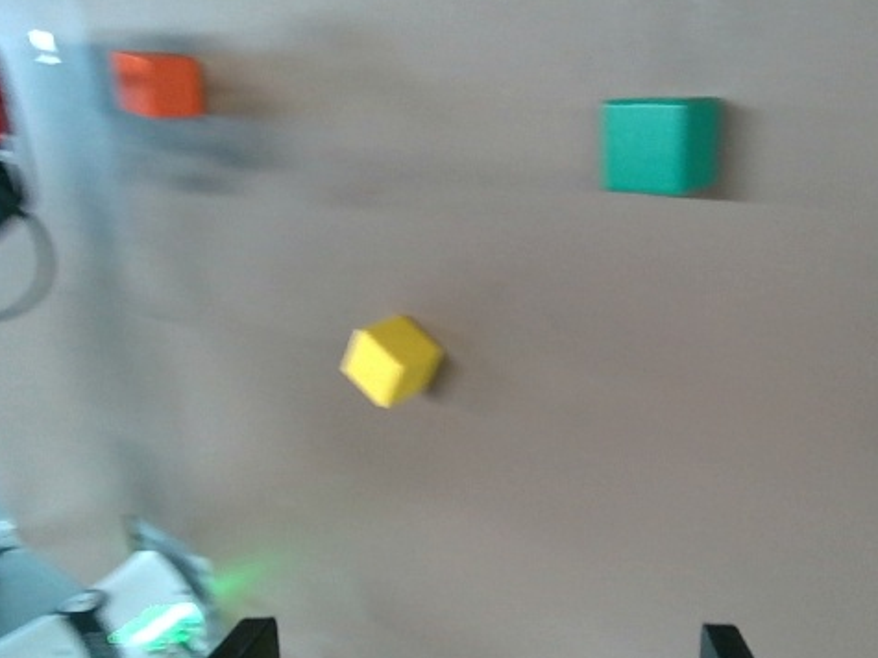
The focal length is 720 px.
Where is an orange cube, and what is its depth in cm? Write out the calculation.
Pixel: (159, 84)
Edge pixels: (158, 54), (158, 117)
Apparent size = 117 - 54 = 63 px
Real size ≈ 5.2 cm
Depth = focal length × real size / apparent size = 720 × 5.2 / 63 = 59.4 cm
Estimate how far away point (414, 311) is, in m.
0.589
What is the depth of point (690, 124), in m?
0.374
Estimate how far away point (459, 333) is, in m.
0.570
